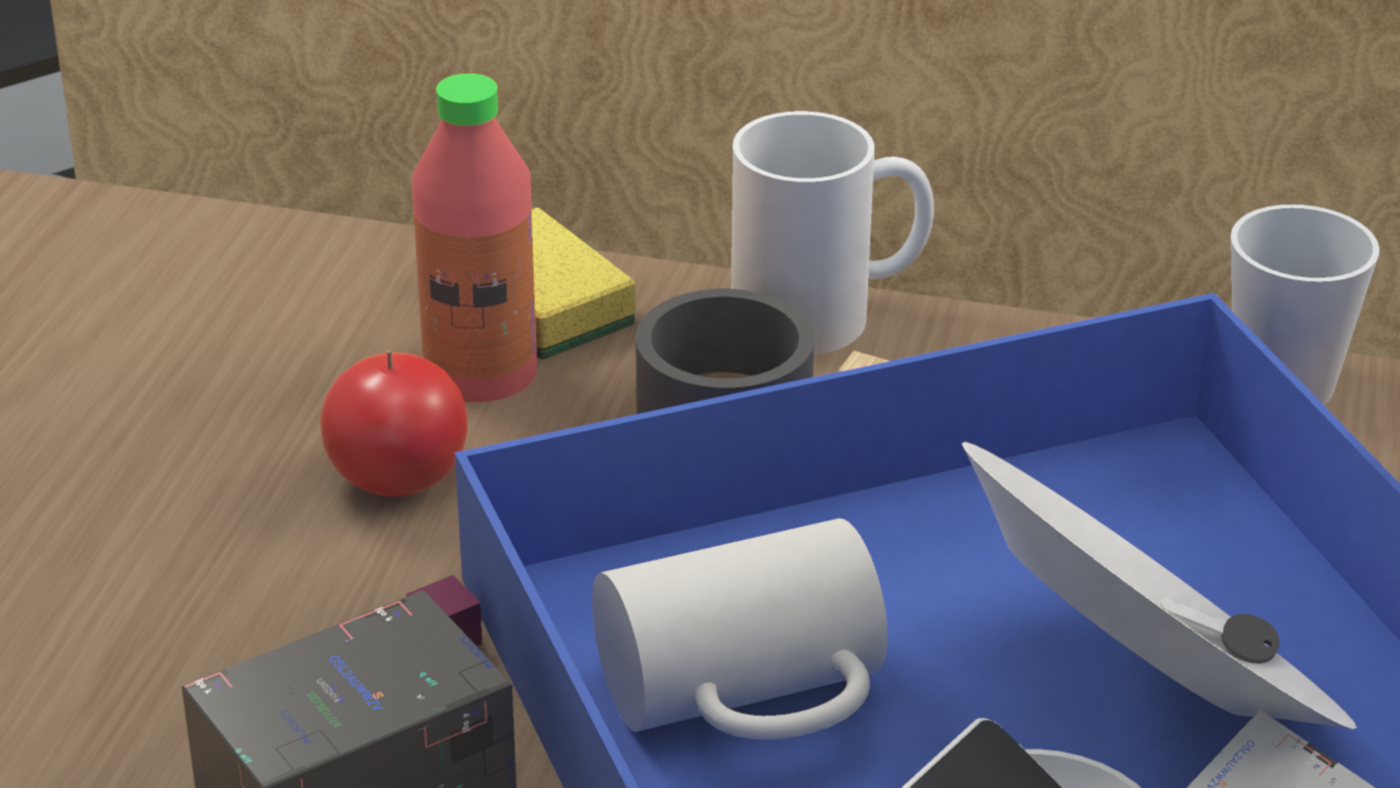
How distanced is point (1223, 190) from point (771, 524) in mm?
536

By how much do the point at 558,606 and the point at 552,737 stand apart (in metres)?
0.11

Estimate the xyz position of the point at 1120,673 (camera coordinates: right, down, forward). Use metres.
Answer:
(0.193, 0.128, 1.271)

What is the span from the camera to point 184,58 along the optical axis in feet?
6.24

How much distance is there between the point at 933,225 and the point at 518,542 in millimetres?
588

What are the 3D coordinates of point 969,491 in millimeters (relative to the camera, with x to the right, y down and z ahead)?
(135, 49, 1385)

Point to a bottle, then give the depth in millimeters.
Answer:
(475,247), 1398 millimeters

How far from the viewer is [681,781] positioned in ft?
3.97

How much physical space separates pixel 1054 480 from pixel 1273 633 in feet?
0.55

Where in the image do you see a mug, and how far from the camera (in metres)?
(815, 218), 1.441 metres

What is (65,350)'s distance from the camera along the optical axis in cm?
149.0

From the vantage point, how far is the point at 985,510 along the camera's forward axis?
137.2cm

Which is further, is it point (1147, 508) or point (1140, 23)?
point (1140, 23)

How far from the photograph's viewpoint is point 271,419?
4.719ft

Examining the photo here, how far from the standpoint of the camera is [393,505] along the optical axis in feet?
4.52

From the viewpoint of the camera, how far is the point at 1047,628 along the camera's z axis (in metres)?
1.30

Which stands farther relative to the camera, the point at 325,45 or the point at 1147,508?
the point at 325,45

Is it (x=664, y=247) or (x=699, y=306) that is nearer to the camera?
(x=699, y=306)

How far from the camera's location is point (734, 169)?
1458 mm
